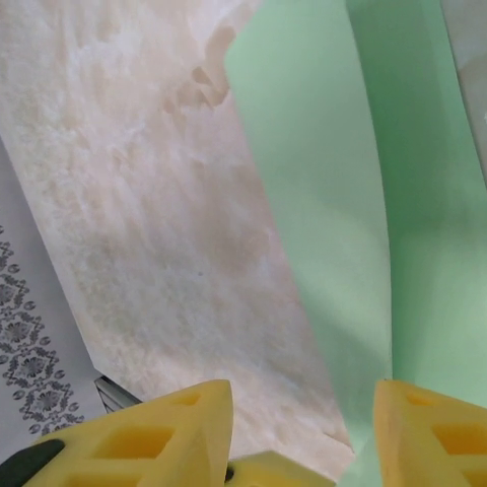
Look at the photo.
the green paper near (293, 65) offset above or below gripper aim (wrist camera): Up by 7 cm
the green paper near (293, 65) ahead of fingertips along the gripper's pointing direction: 9 cm
